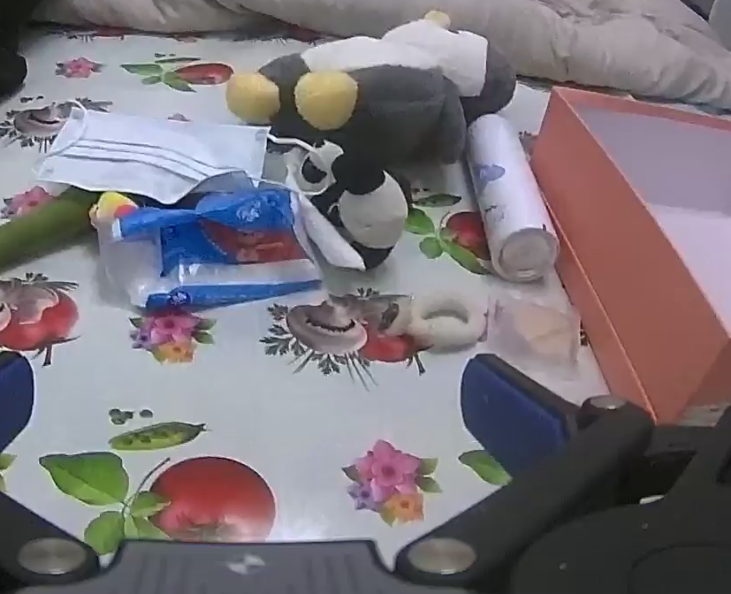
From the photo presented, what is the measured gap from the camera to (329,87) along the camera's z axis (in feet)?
1.693

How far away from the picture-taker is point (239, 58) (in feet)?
2.482

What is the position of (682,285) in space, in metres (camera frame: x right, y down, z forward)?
(0.215, -0.001, 0.409)

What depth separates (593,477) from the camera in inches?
3.19

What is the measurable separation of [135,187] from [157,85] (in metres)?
0.251

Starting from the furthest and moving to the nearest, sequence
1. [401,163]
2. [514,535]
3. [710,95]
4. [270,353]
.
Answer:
[710,95]
[401,163]
[270,353]
[514,535]

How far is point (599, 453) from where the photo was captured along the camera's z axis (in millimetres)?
87

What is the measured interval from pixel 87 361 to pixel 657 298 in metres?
0.391

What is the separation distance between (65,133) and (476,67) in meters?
0.410

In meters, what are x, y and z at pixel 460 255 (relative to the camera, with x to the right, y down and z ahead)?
(0.084, -0.036, 0.580)

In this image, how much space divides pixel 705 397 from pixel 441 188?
0.343 meters

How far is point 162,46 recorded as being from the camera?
0.758 m

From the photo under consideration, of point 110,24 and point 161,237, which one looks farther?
point 110,24

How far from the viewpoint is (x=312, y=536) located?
1.160 ft

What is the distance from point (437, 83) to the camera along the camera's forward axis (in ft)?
1.964

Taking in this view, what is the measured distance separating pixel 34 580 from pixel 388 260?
19.86 inches

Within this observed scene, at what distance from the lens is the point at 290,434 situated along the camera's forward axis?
0.402m

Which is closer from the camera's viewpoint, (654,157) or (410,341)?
(410,341)

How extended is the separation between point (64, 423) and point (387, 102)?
1.176 feet

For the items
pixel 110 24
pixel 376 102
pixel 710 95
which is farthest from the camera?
pixel 710 95

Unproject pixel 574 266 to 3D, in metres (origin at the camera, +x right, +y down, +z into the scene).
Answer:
(0.181, -0.022, 0.553)

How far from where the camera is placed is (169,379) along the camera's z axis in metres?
0.413

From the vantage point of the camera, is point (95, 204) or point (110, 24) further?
point (110, 24)
